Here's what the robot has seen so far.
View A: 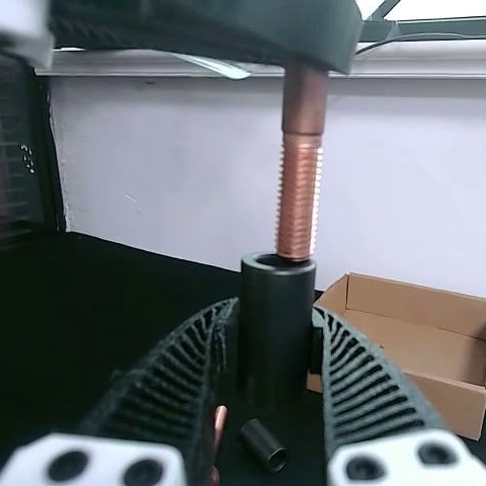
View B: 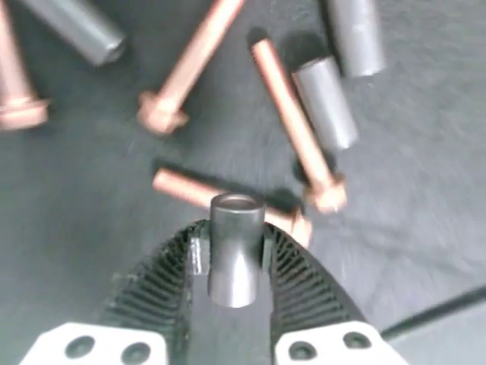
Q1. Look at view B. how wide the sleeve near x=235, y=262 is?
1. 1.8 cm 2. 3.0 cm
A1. 1.

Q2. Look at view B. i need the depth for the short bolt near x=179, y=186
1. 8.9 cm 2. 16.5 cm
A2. 2.

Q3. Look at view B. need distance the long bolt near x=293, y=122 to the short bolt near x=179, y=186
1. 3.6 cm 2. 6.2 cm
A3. 2.

